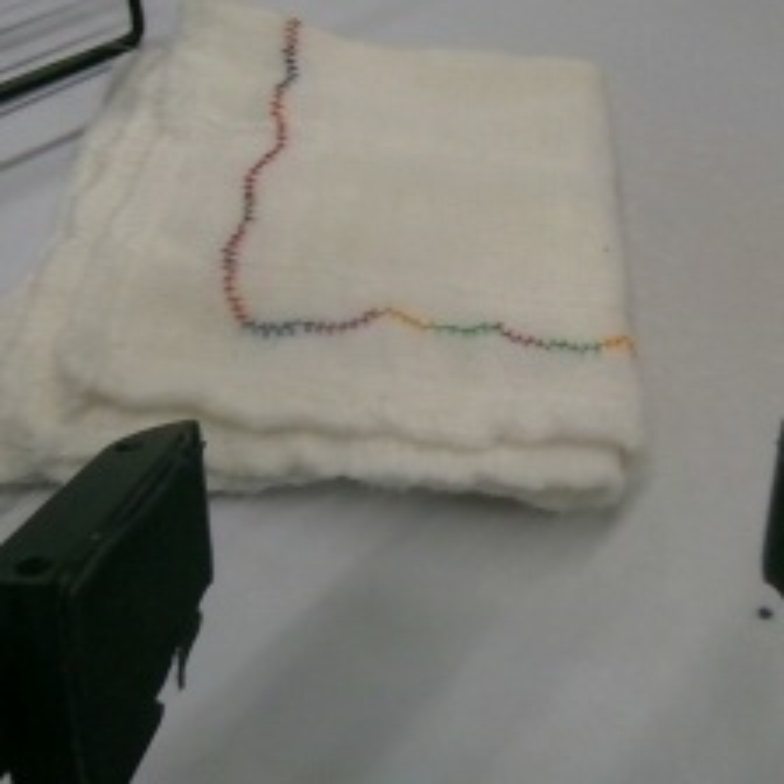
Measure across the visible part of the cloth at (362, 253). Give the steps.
Physical size: about 13.5 cm
Endpoints: (54, 242), (624, 264)
Size in pixels = sqrt((624 - 54)^2 + (264 - 242)^2) = 570 px
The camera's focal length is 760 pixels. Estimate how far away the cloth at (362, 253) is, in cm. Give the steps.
Distance = focal length * physical size / size in pixels = 760 * 13.5 / 570 = 18.0 cm
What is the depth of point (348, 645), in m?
0.142
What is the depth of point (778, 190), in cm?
23.0
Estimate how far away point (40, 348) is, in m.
0.162
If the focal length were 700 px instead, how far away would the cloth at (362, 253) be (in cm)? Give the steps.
Distance = focal length * physical size / size in pixels = 700 * 13.5 / 570 = 16.6 cm
